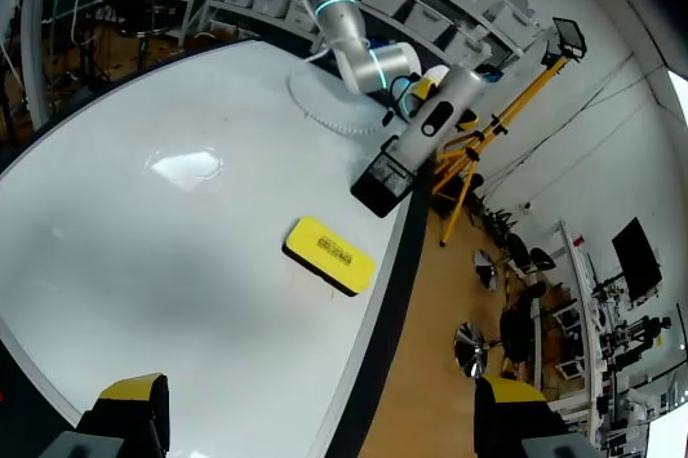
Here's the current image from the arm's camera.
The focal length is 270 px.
how long is the yellow eraser actually, not in the image -> 110 millimeters
